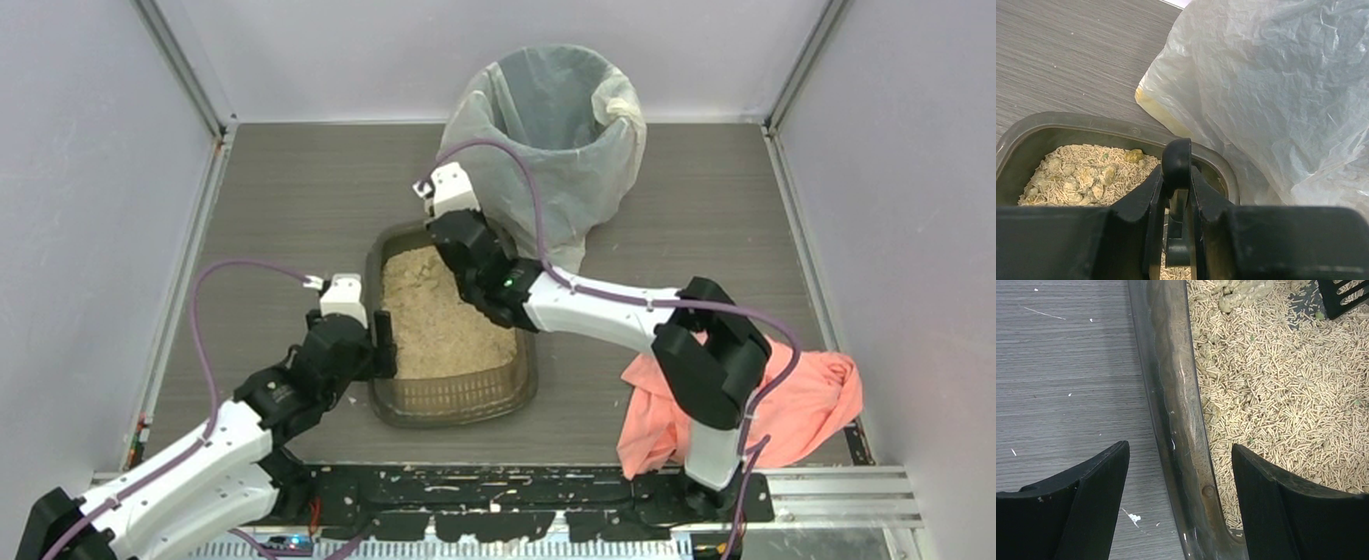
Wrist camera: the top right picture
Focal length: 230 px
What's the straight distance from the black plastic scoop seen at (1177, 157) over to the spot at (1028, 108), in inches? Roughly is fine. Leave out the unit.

12

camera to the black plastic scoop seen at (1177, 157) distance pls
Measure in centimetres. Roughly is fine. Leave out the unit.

11

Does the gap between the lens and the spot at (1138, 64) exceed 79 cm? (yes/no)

No

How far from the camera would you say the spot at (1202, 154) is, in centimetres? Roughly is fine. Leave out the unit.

21

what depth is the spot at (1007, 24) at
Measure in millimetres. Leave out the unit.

360

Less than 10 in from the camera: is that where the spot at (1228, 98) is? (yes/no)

Yes

